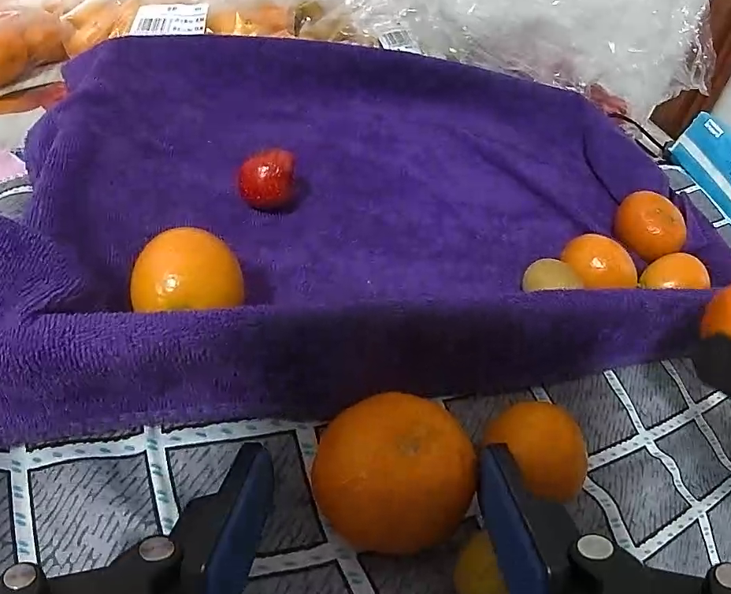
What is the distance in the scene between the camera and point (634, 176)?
0.28 metres

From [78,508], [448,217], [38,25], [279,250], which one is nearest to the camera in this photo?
[78,508]

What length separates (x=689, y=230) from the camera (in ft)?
0.76

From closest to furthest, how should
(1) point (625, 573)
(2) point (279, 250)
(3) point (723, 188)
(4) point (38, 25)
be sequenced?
(1) point (625, 573), (2) point (279, 250), (4) point (38, 25), (3) point (723, 188)

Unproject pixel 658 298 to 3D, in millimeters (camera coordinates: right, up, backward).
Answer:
(115, 1, -165)

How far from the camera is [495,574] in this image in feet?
0.31

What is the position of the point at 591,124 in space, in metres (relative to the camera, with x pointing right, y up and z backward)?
(0.164, 0.129, -0.311)

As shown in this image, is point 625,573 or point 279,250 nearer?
point 625,573

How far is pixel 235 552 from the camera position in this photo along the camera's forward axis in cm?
7.8

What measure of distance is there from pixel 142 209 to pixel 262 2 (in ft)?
0.71

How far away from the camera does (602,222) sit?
0.840 feet

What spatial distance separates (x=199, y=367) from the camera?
0.357 ft

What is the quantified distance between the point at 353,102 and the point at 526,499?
245mm

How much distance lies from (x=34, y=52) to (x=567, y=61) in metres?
0.39

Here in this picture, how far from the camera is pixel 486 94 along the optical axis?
11.86 inches

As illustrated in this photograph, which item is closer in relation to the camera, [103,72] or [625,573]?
[625,573]

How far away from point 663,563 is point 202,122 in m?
0.27

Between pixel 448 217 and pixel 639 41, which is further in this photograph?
pixel 639 41

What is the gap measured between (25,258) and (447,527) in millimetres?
122

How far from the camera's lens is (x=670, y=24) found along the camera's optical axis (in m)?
0.37

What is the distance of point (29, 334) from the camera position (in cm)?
8.8

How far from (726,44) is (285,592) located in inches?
29.89

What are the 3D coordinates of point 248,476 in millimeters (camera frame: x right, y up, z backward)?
(-25, -38, -96)
